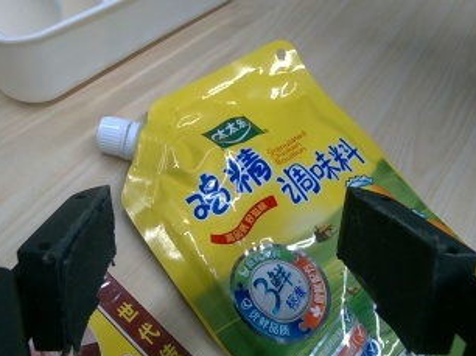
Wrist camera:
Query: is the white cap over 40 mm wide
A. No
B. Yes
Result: A.
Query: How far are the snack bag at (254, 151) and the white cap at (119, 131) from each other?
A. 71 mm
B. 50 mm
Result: A.
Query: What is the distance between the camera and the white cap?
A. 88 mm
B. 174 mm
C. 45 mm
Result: B.
